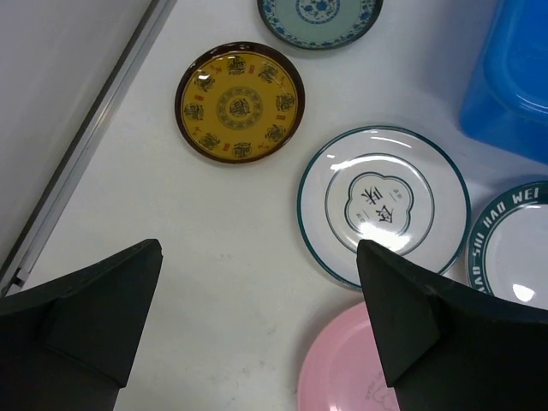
Looking at this photo's reflection in a mirror, which side of the picture is the lettered plate at (381, 184) on, left or right? -> Left
Is the strip of image to the left of the lettered plate at (381, 184) narrower than the strip to its right? -> No
